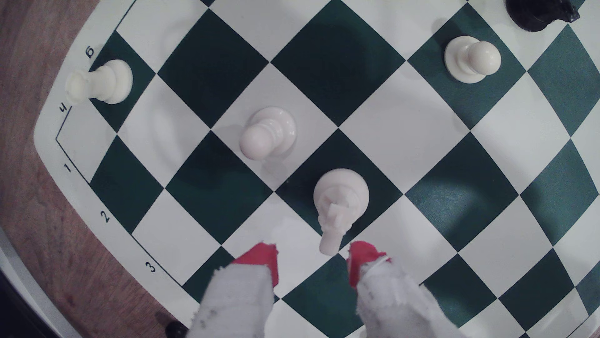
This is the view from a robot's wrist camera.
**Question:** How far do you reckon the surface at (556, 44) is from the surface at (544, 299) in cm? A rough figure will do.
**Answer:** approximately 13 centimetres

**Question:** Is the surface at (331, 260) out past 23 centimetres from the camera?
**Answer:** nope

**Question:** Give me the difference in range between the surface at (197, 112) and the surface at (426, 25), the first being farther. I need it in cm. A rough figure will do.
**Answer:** approximately 2 centimetres

